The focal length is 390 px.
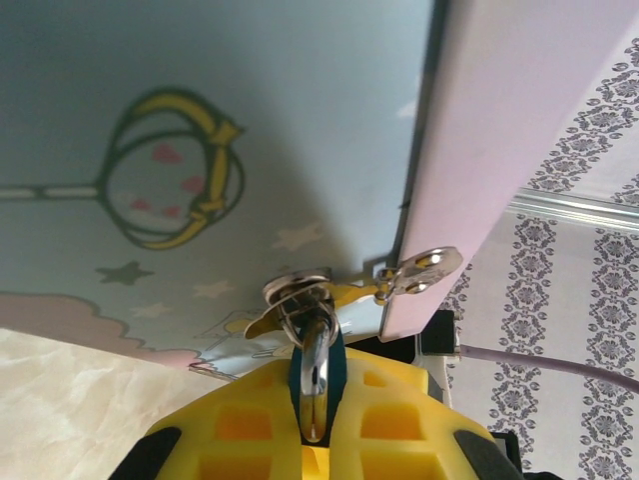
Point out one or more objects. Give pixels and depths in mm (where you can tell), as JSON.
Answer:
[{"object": "light-blue cartoon-printed tin", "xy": [200, 100]}, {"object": "tiny blue-bodied padlock", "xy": [337, 368], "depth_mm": 78}]

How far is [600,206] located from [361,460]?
2.688 ft

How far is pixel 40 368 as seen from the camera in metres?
0.139

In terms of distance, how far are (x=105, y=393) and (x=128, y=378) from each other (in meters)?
0.015

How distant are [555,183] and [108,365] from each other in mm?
749

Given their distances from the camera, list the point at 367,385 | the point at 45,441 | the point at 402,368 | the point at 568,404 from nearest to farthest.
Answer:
the point at 367,385 < the point at 402,368 < the point at 45,441 < the point at 568,404

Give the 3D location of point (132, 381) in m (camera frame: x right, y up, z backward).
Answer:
(-0.090, -0.069, -0.194)

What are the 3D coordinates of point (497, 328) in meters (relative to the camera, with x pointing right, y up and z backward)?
(0.323, -0.149, -0.683)

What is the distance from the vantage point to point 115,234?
0.182 feet

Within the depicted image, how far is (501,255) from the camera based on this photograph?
72.3cm

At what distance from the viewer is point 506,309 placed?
69.1 cm

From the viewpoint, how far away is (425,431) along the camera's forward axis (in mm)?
63

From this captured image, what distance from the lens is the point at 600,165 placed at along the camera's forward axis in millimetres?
612

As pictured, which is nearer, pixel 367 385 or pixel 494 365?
pixel 367 385

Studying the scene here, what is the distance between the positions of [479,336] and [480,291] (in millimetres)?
80

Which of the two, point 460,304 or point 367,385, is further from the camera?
point 460,304

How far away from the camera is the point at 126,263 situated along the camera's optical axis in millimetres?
63

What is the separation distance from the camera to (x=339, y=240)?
0.216 ft
